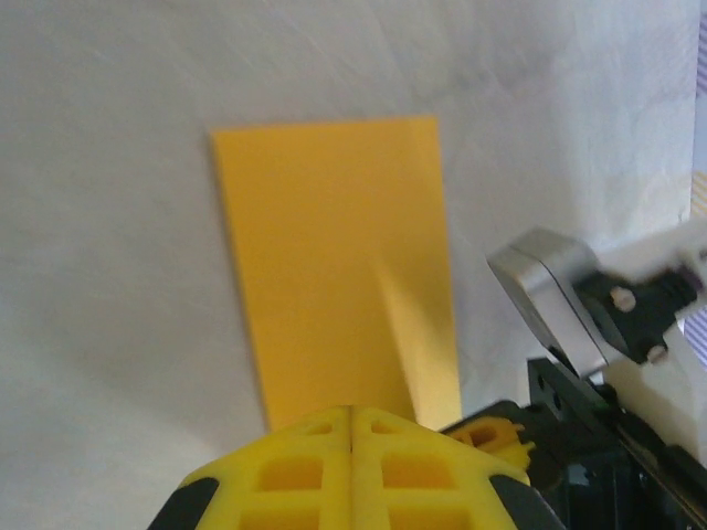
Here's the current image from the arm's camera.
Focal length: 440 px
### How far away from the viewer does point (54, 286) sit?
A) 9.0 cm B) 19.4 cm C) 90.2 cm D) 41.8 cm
A) 9.0 cm

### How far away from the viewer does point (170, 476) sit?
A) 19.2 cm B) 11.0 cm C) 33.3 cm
B) 11.0 cm

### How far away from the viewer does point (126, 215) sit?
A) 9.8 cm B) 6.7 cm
A) 9.8 cm

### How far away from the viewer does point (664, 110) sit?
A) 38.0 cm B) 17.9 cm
A) 38.0 cm

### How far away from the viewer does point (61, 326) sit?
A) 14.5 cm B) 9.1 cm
B) 9.1 cm

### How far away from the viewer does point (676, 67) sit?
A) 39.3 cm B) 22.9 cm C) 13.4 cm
A) 39.3 cm

